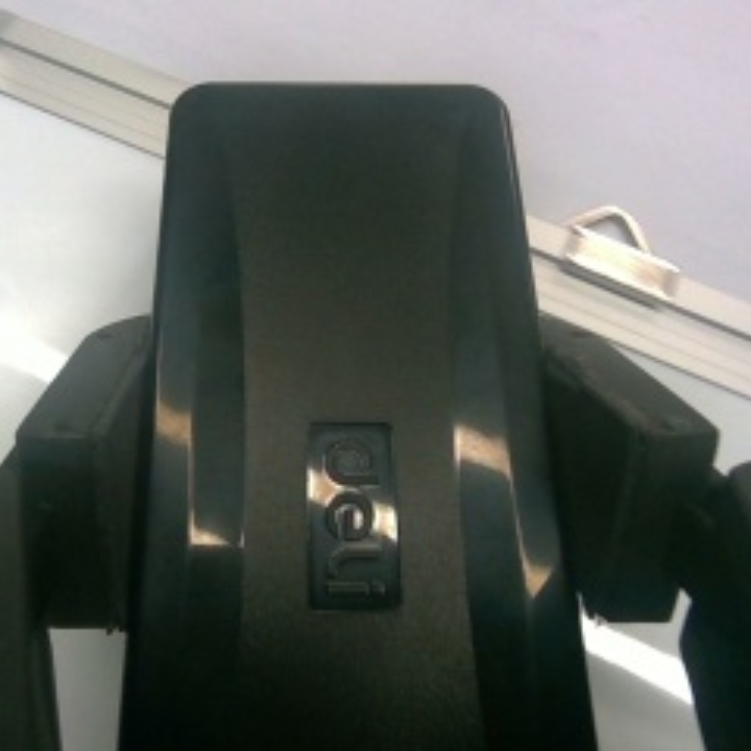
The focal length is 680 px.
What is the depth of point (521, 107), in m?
0.14
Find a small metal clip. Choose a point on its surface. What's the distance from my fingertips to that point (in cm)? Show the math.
Where the fingertips would meet: at (340, 414), depth: about 11.2 cm
Small metal clip: at (618, 264), depth: about 12.1 cm
Forward = object depth - fingertip depth = 12.1 - 11.2 = 0.9 cm
Right of the fingertips: about 5.0 cm
Down from the fingertips: about -2.6 cm
Distance = sqrt(forward^2 + right^2 + down^2) = sqrt(0.9^2 + 5.0^2 + (-2.6)^2) = 5.7 cm
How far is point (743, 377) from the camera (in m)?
0.12
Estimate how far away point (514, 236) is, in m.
0.08
